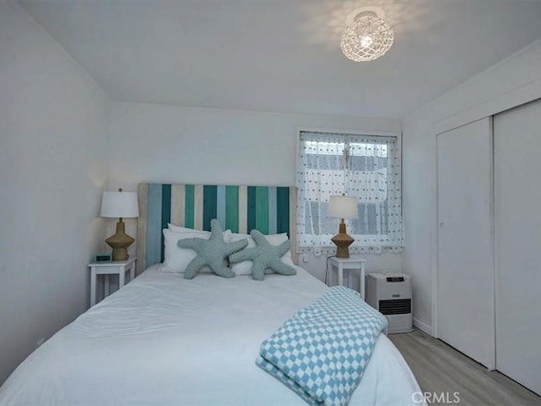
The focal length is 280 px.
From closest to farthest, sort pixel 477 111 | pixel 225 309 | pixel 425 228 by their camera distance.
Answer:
pixel 225 309 → pixel 477 111 → pixel 425 228

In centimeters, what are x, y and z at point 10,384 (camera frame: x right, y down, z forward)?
(-98, 69, 107)

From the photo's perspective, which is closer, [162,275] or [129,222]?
[162,275]

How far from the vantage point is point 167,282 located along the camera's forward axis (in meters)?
2.24

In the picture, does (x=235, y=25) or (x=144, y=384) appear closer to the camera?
(x=144, y=384)

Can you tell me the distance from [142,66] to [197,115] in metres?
0.95

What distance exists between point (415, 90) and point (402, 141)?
0.92 metres

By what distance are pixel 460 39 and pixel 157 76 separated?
245cm

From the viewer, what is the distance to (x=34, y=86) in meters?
1.89

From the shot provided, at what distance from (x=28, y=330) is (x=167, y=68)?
2183mm

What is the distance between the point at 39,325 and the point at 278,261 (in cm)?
182

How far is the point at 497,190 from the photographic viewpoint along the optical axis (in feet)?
7.46

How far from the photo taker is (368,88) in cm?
270

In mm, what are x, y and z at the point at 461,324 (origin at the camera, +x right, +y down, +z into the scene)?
(1798, 1144, 2545)

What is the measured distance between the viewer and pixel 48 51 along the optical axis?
2.00m

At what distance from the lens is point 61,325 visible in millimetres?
2225

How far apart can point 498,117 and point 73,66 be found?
3591 millimetres

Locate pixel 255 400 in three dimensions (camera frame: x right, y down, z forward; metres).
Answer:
(-0.06, 0.80, 1.11)

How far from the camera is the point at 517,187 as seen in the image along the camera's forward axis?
83.0 inches

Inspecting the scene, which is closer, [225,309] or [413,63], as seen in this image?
[225,309]

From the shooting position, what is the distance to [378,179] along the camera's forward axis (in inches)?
137

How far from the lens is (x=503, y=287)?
220cm

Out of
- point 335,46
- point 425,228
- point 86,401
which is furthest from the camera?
point 425,228
